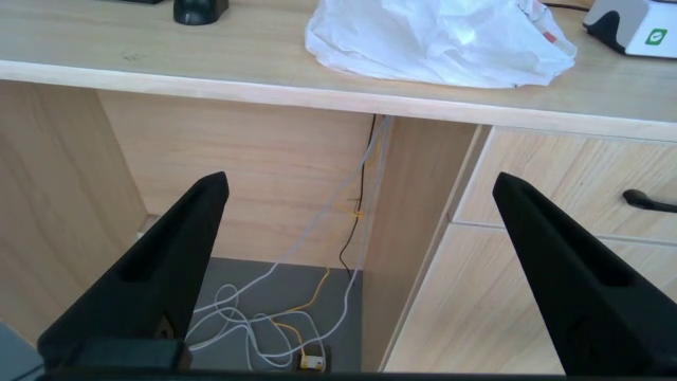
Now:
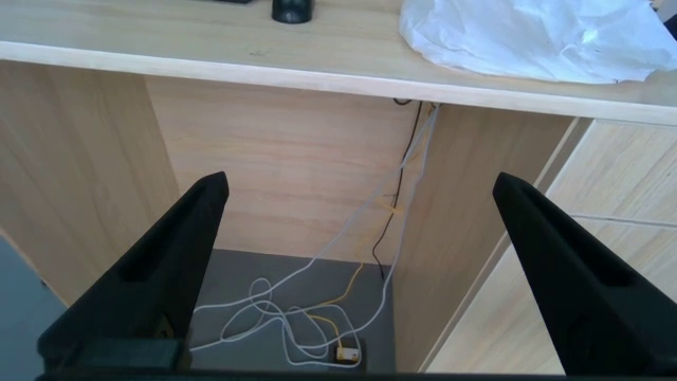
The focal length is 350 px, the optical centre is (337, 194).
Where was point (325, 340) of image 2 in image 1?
[289, 348]
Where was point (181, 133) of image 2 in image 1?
[135, 138]
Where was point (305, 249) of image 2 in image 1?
[271, 254]
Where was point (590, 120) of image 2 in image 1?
[489, 127]
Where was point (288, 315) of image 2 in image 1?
[252, 323]
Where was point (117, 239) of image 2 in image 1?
[64, 247]
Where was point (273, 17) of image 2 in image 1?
[174, 18]
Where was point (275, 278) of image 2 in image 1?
[241, 284]
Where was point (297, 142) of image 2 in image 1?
[254, 146]
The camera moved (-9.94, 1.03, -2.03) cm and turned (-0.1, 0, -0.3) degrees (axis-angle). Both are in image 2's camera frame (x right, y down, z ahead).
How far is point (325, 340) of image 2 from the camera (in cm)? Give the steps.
In image 1: (289, 348)
Lens distortion: small
Without the rotation = (289, 348) rotated by (0.1, 0, 0.3) degrees = (288, 347)
Shift in x = 288 - 325 = -37 px
Pixels from centre = 288 - 337 = -49 px
Depth = (focal length × move right - pixels from centre × move ahead) / shift = (350 × (-9.94) - (-49) × (-2.03)) / (-37) = (-3479 - 99.47) / (-37) = -3578.47 / (-37) = 96.7 cm
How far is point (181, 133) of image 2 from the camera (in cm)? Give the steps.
In image 1: (135, 138)
Lens distortion: small
Without the rotation = (135, 138) rotated by (0.1, 0, 0.3) degrees = (135, 136)
Shift in x = 135 - 181 = -46 px
Pixels from centre = 135 - 337 = -202 px
Depth = (focal length × move right - pixels from centre × move ahead) / shift = (350 × (-9.94) - (-202) × (-2.03)) / (-46) = (-3479 - 410.06) / (-46) = -3889.06 / (-46) = 84.5 cm
